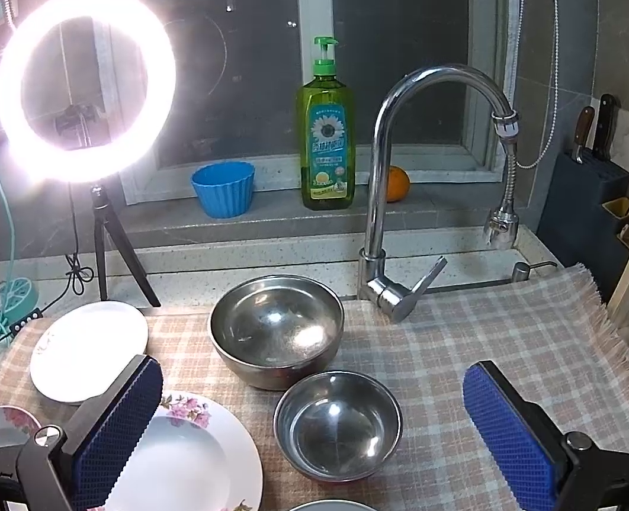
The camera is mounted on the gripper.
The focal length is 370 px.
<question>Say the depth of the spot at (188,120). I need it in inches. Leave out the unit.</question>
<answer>24.2</answer>
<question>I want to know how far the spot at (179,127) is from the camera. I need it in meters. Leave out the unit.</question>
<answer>0.619</answer>
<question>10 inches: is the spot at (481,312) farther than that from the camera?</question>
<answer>Yes.</answer>
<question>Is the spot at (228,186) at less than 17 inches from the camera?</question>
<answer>No.</answer>
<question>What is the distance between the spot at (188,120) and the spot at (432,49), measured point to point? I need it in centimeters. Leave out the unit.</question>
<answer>48.3</answer>
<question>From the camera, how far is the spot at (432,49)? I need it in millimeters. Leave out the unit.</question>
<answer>595</answer>
